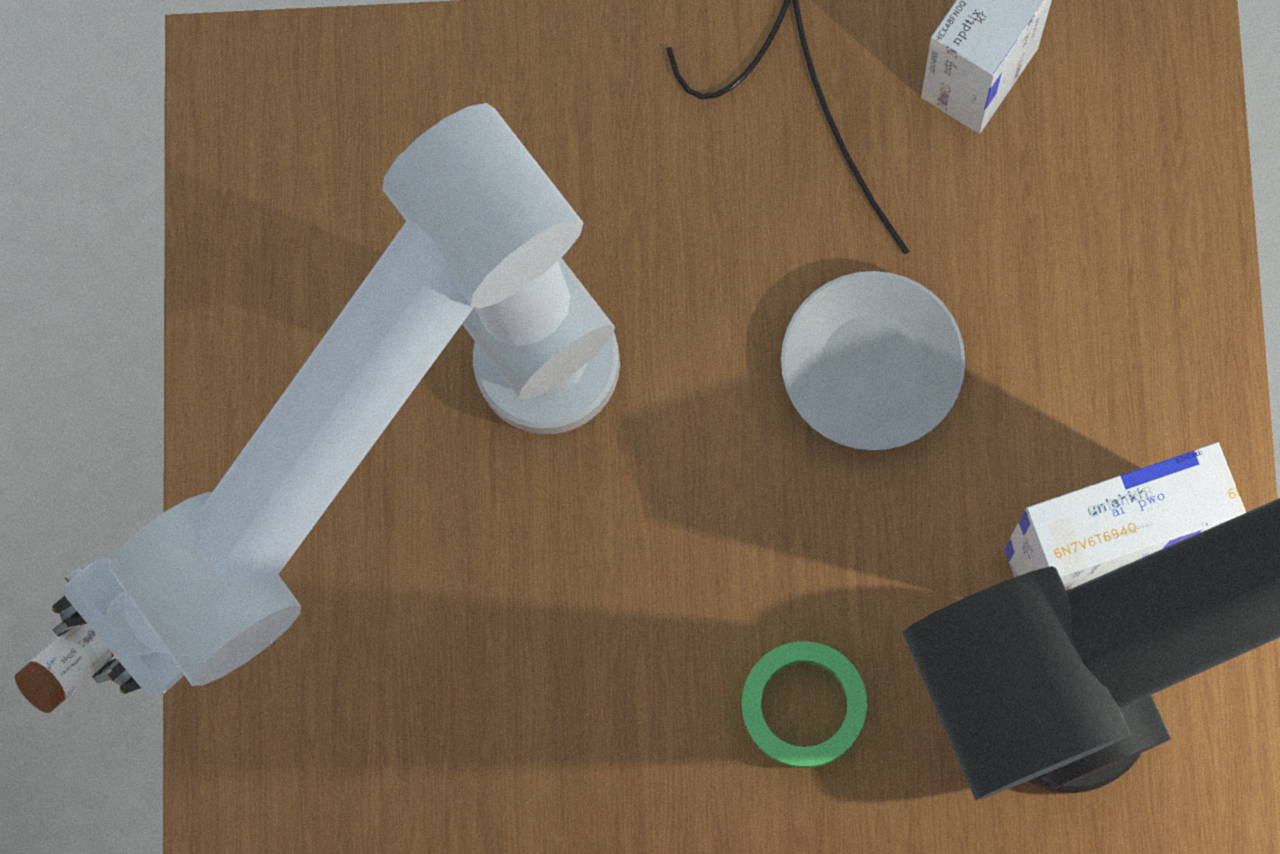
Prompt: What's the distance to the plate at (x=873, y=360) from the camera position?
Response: About 2.45 m.

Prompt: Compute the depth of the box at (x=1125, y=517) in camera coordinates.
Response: About 2.19 m.

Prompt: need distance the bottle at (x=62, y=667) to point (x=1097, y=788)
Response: About 0.89 m.

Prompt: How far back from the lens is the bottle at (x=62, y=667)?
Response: About 2.23 m.

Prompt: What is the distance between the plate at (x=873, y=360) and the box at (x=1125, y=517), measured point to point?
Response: About 0.34 m.

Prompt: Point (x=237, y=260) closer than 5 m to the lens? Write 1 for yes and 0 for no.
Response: 1

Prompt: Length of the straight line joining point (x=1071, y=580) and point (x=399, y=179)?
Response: About 0.69 m.

